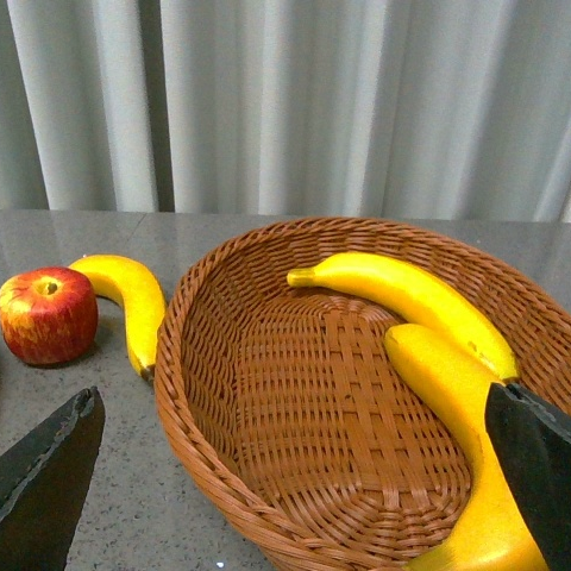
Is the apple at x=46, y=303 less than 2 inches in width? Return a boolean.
false
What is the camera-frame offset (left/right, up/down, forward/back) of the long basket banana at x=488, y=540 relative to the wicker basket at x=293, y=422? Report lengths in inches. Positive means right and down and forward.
2.6, 0.7, -4.2
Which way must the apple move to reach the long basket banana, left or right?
right
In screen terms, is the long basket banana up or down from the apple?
down
